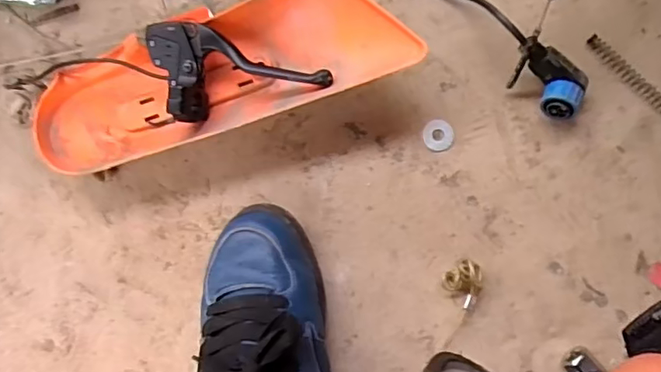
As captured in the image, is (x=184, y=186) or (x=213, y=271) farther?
(x=184, y=186)

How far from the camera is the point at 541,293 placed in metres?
0.489

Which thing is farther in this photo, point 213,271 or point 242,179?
point 242,179

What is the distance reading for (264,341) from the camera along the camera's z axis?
38.7 cm

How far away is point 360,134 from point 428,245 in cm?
11.8

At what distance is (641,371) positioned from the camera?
0.192 metres

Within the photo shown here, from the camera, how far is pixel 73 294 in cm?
52.3

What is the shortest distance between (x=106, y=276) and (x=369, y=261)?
0.253 meters

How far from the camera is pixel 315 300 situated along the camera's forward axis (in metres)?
0.460

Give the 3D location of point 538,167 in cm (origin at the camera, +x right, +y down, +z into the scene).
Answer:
(18.4, -1.7, 48.6)

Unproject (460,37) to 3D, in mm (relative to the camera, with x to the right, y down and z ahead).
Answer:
(118, -134, 493)

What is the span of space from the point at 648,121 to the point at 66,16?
55.5 cm

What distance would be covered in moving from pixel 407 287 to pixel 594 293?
161 mm

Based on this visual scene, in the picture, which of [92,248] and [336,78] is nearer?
[336,78]

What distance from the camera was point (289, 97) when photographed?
475 mm

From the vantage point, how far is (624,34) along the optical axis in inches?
18.99

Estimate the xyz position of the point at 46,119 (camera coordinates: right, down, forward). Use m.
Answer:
(-0.264, -0.061, 0.500)

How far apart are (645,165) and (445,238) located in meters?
0.184

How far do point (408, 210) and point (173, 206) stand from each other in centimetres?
22.1

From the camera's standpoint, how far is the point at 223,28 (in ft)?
1.592

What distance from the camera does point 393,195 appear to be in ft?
1.631
